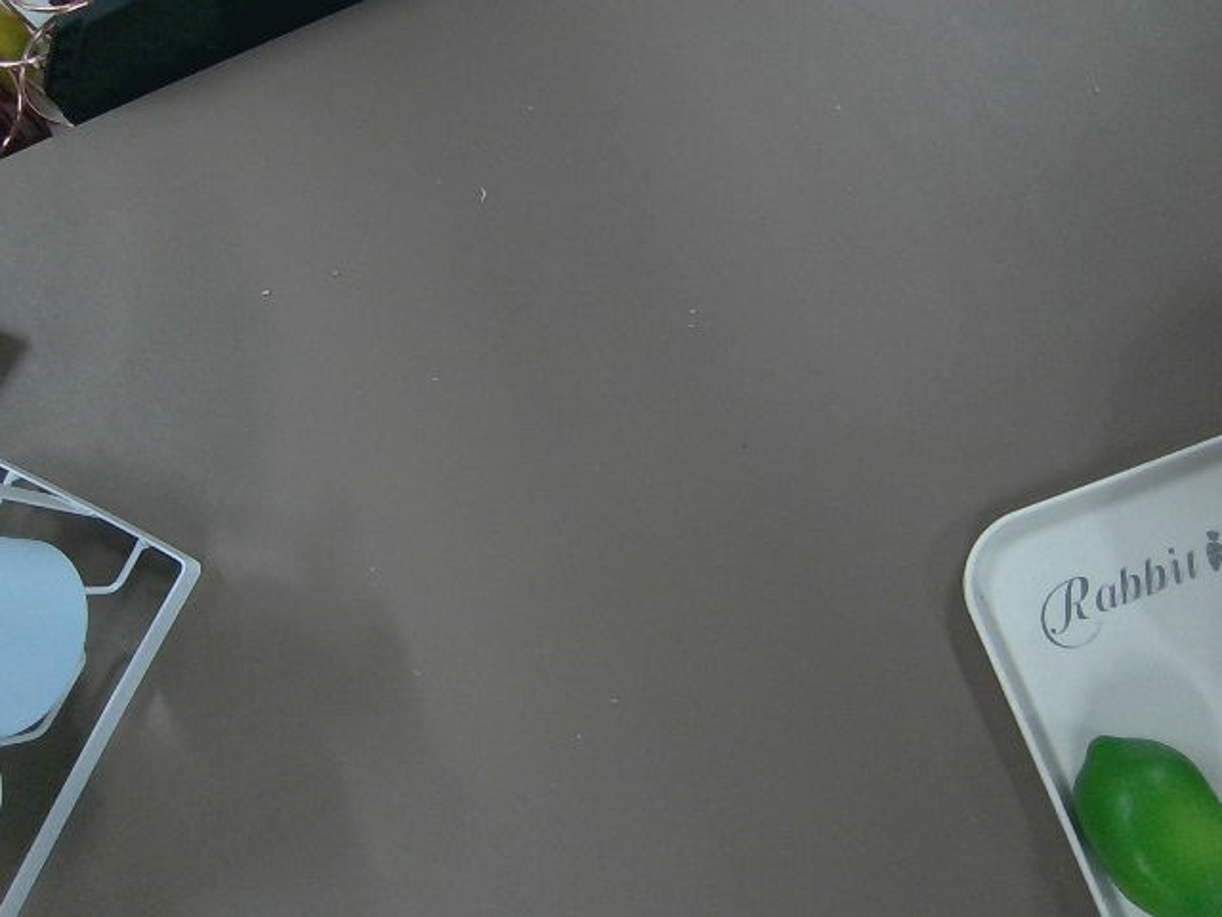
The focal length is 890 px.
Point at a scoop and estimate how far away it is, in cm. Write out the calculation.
Position in the image: (44, 610)
Endpoints: (43, 543), (43, 717)
Apparent size = 717 - 543 = 174 px
True size: about 6.5 cm
Depth = focal length * true size / apparent size = 890 * 6.5 / 174 = 33.2 cm
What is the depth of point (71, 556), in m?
0.428
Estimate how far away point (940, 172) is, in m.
0.430
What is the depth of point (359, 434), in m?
0.429
